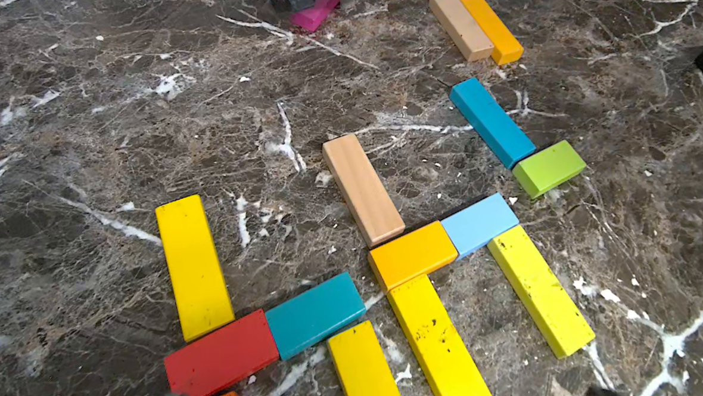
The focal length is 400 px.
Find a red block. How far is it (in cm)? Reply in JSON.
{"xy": [233, 350], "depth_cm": 24.0}
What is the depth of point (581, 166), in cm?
35.5
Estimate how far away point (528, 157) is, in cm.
35.9
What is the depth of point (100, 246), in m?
0.273
